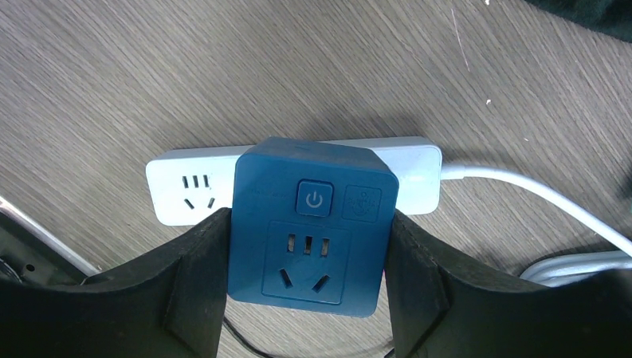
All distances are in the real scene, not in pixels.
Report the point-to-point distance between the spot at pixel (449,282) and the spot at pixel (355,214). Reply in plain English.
2.0 inches
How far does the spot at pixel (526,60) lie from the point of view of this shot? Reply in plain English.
Estimated at 8.0 inches.
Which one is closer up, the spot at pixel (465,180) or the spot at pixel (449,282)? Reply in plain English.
the spot at pixel (449,282)
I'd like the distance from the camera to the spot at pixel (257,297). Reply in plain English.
Maybe 5.2 inches.
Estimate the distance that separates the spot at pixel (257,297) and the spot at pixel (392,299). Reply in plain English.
About 2.0 inches, straight-line.
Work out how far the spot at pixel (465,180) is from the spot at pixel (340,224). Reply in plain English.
~5.5 inches
